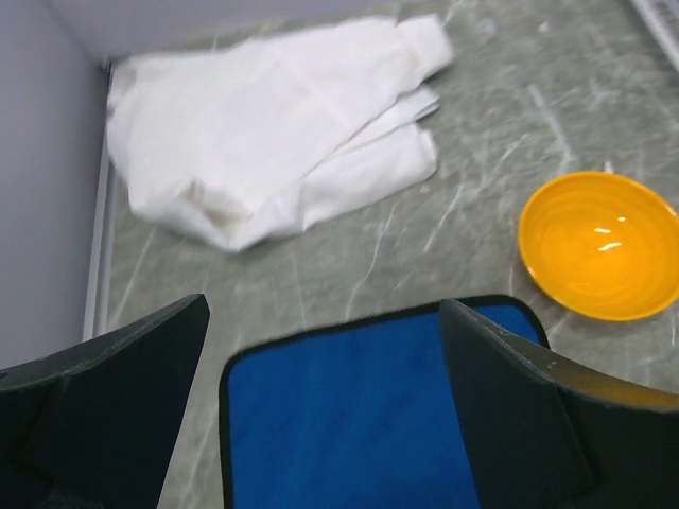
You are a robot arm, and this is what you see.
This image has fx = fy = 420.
Query: If you covered the left half of this photo with your hand, would most of the yellow-orange bowl seen at (597,233) still be visible?
Result: yes
Query: When the yellow-orange bowl seen at (597,233) is dragged toward the photo's centre, which side of it leads, right or left?
Result: left
